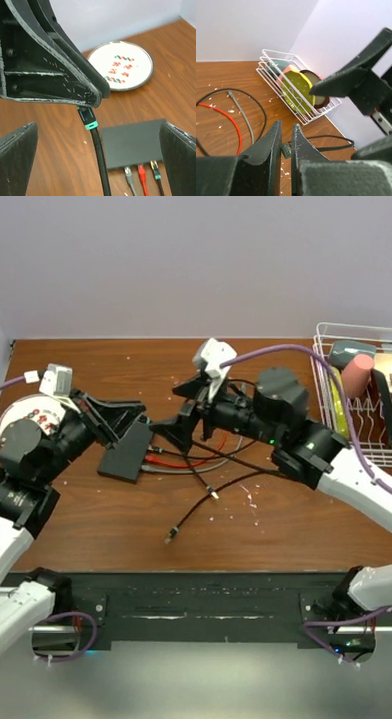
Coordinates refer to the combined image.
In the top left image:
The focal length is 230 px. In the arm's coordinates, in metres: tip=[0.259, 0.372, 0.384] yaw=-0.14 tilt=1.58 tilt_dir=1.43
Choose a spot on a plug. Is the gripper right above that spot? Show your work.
Plug: pixel (90, 119)
Going straight down, the gripper lands at: (102, 166)
Gap right in the image ≈ -0.009 m
Gap up in the image ≈ 0.028 m
Image right, in the arm's axes = (cos(yaw), sin(yaw)) = (cos(-0.14), sin(-0.14)) = (0.990, -0.140)
Image up, in the arm's axes = (-sin(yaw), cos(yaw)) = (0.140, 0.990)
Move = gap right * image right + gap up * image up = -0.009 * (0.990, -0.140) + 0.028 * (0.140, 0.990) = (-0.005, 0.029) m
Goal = tip + move = (0.259, 0.372) + (-0.005, 0.029) = (0.254, 0.401) m
Length of the move = sqrt((-0.005)^2 + 0.029^2) = 0.029 m
Lined up (within 0.02 m)? 0.029 >= 0.02, so no
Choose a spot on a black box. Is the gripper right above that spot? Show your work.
Black box: pixel (132, 137)
Going straight down, the gripper lands at: (102, 166)
Gap right in the image ≈ 0.056 m
Gap up in the image ≈ 0.185 m
Image right, in the arm's axes = (cos(yaw), sin(yaw)) = (cos(-0.14), sin(-0.14)) = (0.990, -0.140)
Image up, in the arm's axes = (-sin(yaw), cos(yaw)) = (0.140, 0.990)
Move = gap right * image right + gap up * image up = 0.056 * (0.990, -0.140) + 0.185 * (0.140, 0.990) = (0.081, 0.175) m
Goal = tip + move = (0.259, 0.372) + (0.081, 0.175) = (0.340, 0.547) m
Length of the move = sqrt(0.081^2 + 0.175^2) = 0.193 m
Lined up (within 0.02 m)? 0.193 >= 0.02, so no
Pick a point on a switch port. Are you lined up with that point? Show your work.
Switch port: pixel (118, 169)
Going straight down, the gripper lands at: (102, 166)
Gap right in the image ≈ 0.020 m
Gap up in the image ≈ 0.119 m
Image right, in the arm's axes = (cos(yaw), sin(yaw)) = (cos(-0.14), sin(-0.14)) = (0.990, -0.140)
Image up, in the arm's axes = (-sin(yaw), cos(yaw)) = (0.140, 0.990)
Move = gap right * image right + gap up * image up = 0.020 * (0.990, -0.140) + 0.119 * (0.140, 0.990) = (0.036, 0.115) m
Goal = tip + move = (0.259, 0.372) + (0.036, 0.115) = (0.295, 0.487) m
Length of the move = sqrt(0.036^2 + 0.115^2) = 0.121 m
Lined up (within 0.02 m)? 0.121 >= 0.02, so no
